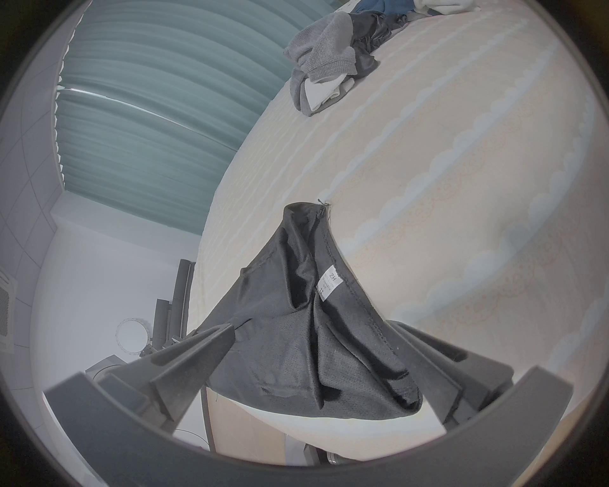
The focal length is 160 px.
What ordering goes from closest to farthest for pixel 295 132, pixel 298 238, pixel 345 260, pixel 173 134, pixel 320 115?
pixel 345 260 → pixel 298 238 → pixel 320 115 → pixel 295 132 → pixel 173 134

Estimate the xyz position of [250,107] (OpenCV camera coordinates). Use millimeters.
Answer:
(-465, -1182, 1131)

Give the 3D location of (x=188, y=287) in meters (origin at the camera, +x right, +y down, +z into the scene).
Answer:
(-1.646, 0.623, 1.991)

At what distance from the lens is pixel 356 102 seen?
0.196m

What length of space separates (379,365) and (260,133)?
2.850ft

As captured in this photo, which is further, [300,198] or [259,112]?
[259,112]

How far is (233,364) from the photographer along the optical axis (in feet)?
0.776

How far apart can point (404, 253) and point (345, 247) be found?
56mm

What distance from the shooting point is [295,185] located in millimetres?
255

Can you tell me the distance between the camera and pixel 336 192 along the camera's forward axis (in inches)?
7.15

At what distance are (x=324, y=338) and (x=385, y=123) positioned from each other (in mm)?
225

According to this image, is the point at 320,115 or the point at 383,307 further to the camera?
the point at 320,115

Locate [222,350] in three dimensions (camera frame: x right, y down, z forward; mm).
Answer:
(-46, 59, 75)

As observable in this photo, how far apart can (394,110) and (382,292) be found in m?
0.197

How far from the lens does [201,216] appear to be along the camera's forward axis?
83.43 inches

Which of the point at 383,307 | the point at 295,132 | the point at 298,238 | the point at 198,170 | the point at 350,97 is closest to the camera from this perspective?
the point at 383,307

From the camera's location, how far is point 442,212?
0.307 ft

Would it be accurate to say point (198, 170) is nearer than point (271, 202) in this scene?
No

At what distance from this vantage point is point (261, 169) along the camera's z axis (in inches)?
16.93

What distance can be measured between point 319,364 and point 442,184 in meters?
0.167

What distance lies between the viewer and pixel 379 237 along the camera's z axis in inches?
5.09

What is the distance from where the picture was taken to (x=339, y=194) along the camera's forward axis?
17.8cm

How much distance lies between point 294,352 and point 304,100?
42.8 cm
